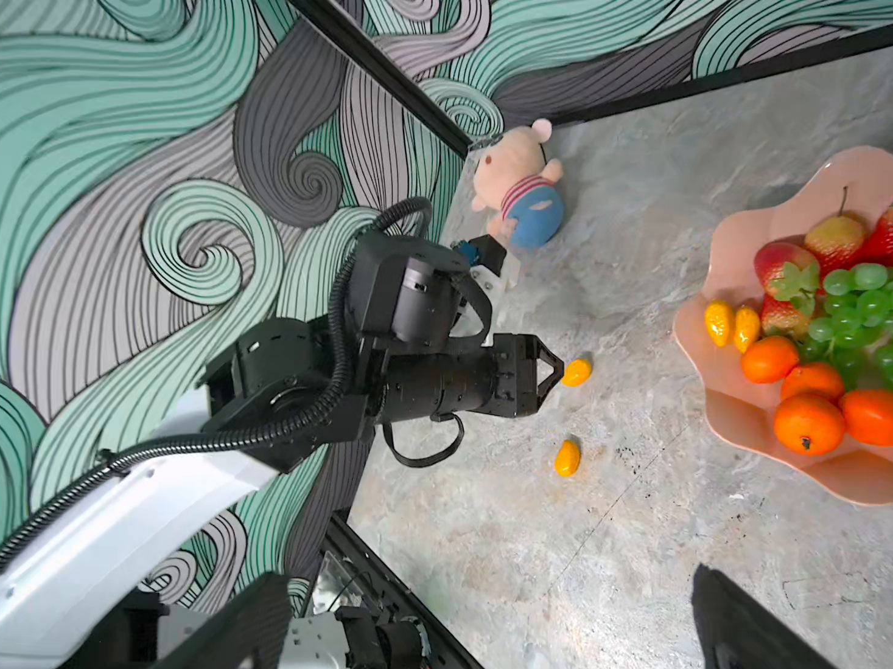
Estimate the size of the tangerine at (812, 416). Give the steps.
True size ≈ 4.3 cm
Edge pixels: (799, 453), (820, 394)
Size in pixels = √((820 - 799)² + (453 - 394)²) = 63 px
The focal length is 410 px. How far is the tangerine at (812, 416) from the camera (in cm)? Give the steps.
Distance from the camera = focal length × true size / size in pixels = 410 × 4.3 / 63 = 28.0 cm
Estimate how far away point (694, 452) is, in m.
0.406
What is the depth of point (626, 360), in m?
0.478
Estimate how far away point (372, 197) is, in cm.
74.9
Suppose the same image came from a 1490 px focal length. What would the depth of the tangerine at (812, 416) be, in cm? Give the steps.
Distance from the camera = focal length × true size / size in pixels = 1490 × 4.3 / 63 = 101.7 cm
